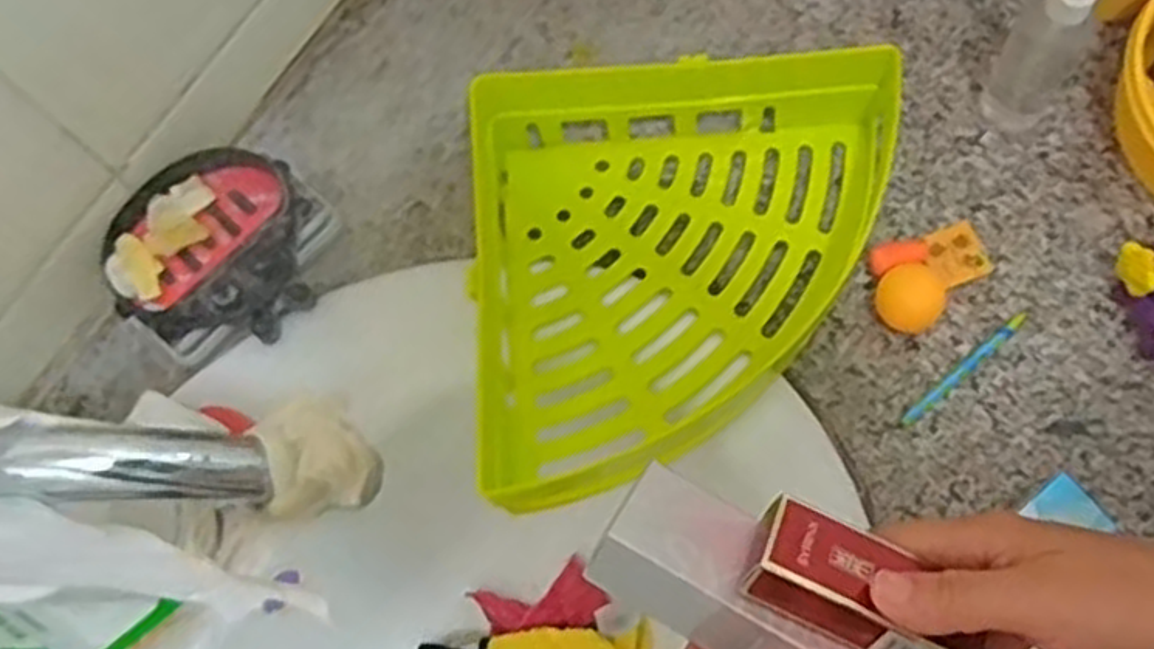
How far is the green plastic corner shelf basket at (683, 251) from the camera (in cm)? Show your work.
Opposite edges: (577, 67), (577, 503)
Real size ~ 24.3 cm
Size in the image = 503 - 67 = 436 px
Focal length ~ 1030 px
Depth = focal length * real size / size in the image = 1030 * 24.3 / 436 = 57.4 cm
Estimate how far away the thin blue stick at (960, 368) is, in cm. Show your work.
Opposite edges: (903, 426), (1024, 314)
Real size ~ 9.5 cm
Size in the image = sqrt((1024 - 903)**2 + (426 - 314)**2) = 165 px
Depth = focal length * real size / size in the image = 1030 * 9.5 / 165 = 59.3 cm
